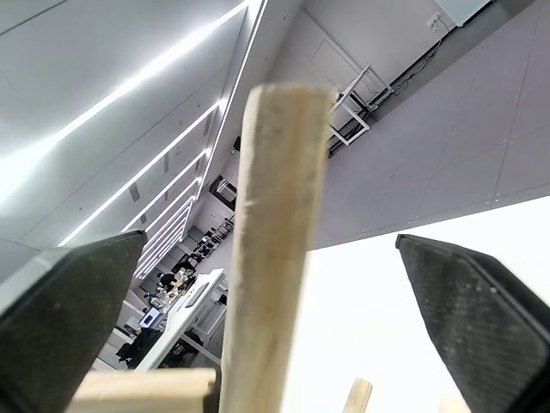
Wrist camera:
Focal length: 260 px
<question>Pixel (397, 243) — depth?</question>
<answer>98 mm.</answer>
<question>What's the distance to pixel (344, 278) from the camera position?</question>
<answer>568 mm.</answer>
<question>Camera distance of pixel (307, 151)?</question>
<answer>62 mm.</answer>
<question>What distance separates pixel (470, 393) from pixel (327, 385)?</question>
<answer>395 mm.</answer>
